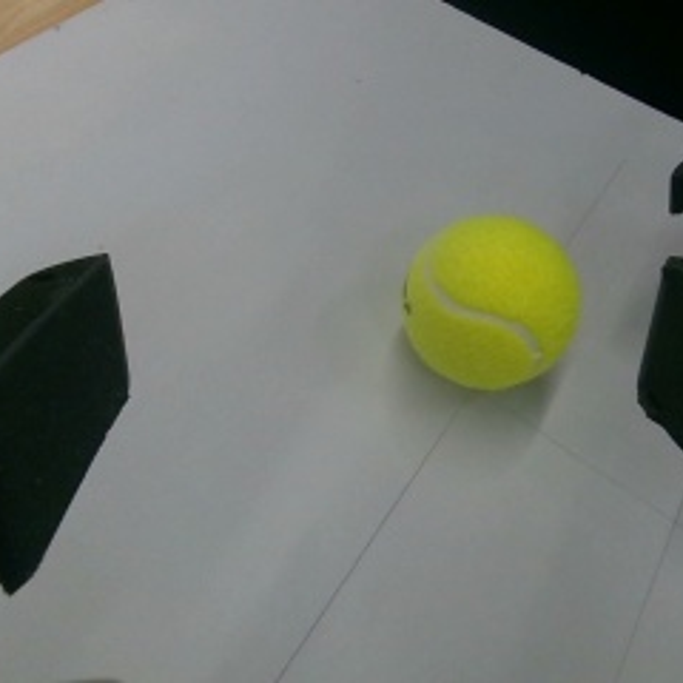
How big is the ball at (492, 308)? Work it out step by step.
Actual size ≈ 6.3 cm
Opposite edges: (492, 217), (492, 391)
Apparent size = 391 - 217 = 174 px
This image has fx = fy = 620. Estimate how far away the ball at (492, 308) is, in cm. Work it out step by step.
Depth = focal length × actual size / apparent size = 620 × 6.3 / 174 = 22.4 cm
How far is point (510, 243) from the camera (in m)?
0.216
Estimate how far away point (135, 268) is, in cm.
26.5
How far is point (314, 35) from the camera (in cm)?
37.5
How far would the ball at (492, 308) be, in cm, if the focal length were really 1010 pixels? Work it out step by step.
Depth = focal length × actual size / apparent size = 1010 × 6.3 / 174 = 36.6 cm
